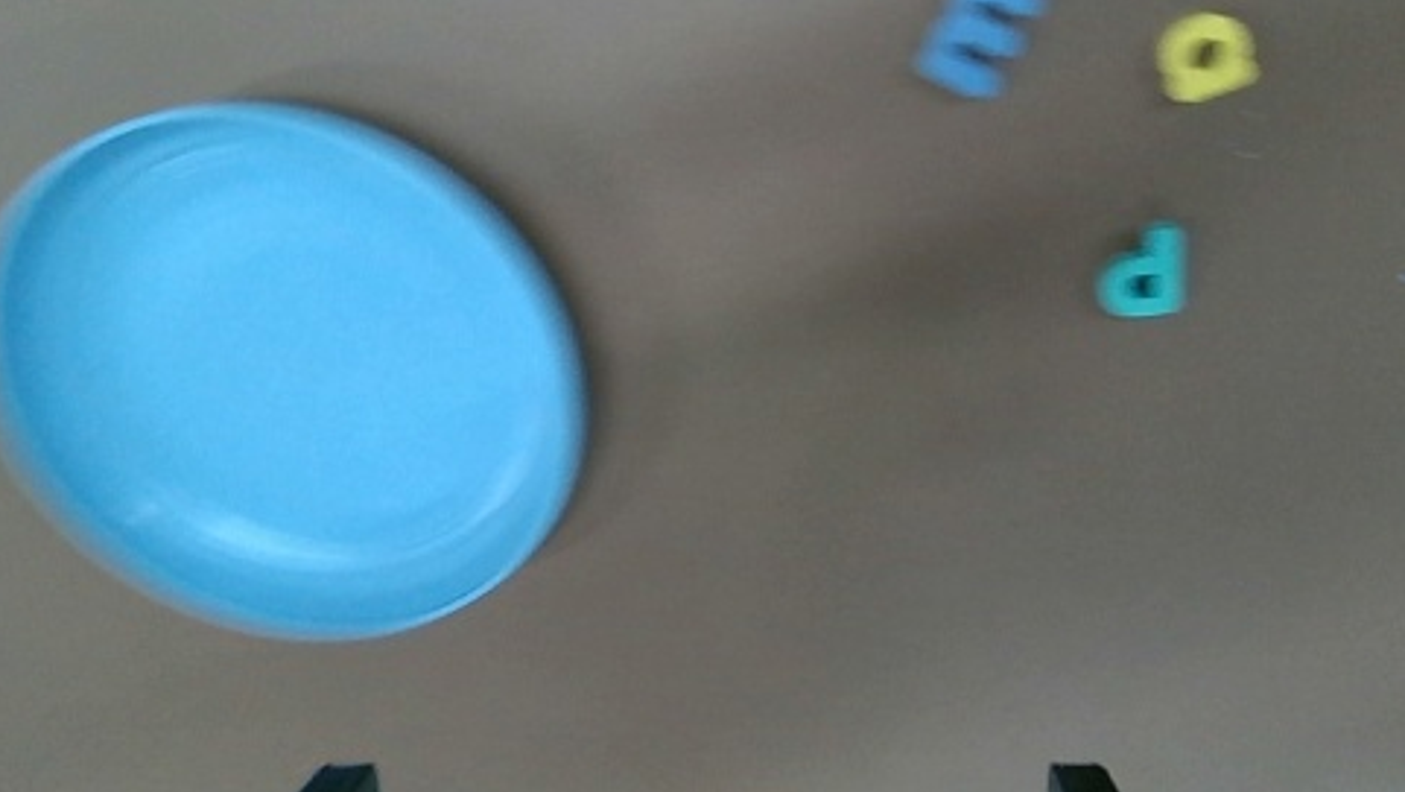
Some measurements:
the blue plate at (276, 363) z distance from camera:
16 in
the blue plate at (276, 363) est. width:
8 in
